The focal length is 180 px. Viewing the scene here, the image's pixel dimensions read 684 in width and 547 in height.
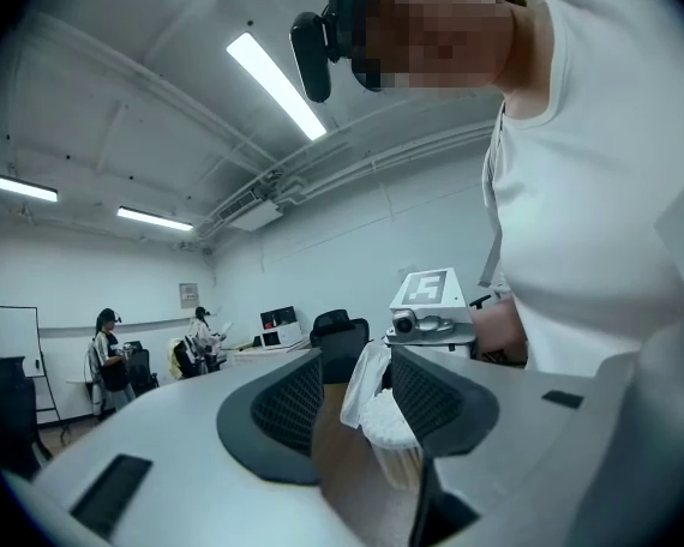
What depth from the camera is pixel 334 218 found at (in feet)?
9.820

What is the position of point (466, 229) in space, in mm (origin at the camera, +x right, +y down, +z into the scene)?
(1760, -603, 2186)

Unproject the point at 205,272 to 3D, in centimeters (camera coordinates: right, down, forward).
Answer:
(-347.6, 3.8, 406.9)

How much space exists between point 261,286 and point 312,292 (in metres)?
1.249

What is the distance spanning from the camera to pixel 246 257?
378.1cm

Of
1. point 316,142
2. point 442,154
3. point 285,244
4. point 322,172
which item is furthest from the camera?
point 285,244

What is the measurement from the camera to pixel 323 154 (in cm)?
244.0

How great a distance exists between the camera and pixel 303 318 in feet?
10.507

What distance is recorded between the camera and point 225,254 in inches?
161.27

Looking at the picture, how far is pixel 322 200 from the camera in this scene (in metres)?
3.093

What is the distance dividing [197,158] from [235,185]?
2.905 feet

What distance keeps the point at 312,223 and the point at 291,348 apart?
2098mm

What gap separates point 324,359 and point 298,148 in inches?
118.58

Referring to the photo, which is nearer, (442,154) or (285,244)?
(442,154)

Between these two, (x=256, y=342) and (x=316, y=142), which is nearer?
(x=316, y=142)

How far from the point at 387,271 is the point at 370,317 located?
0.750 meters

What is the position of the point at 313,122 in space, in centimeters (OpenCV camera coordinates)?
(-30.3, -147.9, 144.0)

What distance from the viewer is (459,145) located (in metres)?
2.153

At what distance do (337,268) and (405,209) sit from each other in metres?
1.417

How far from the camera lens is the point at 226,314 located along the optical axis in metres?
4.003

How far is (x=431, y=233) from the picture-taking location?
2387mm

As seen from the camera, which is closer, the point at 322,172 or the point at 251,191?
the point at 251,191

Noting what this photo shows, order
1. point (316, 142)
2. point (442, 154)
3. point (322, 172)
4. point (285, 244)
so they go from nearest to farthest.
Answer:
point (316, 142), point (442, 154), point (322, 172), point (285, 244)
